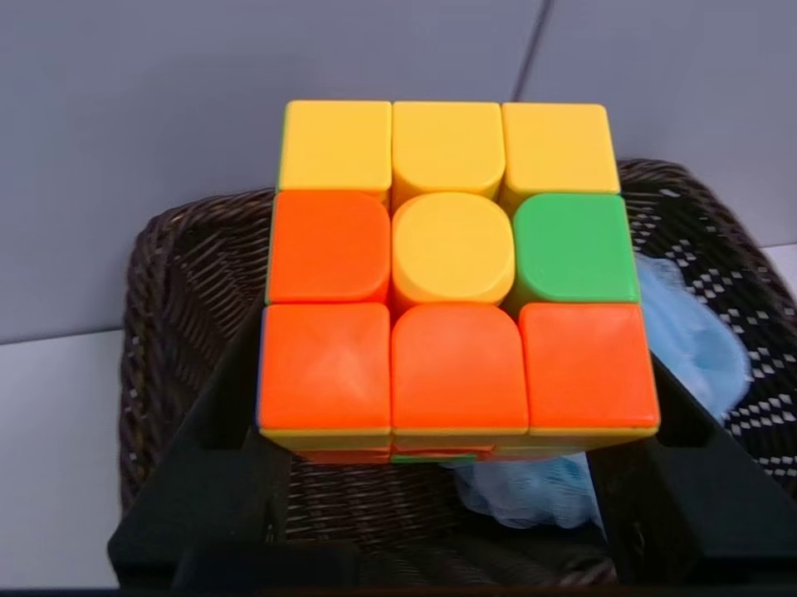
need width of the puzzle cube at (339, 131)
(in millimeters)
About 18 millimeters.

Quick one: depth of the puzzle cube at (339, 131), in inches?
About 3.6 inches.

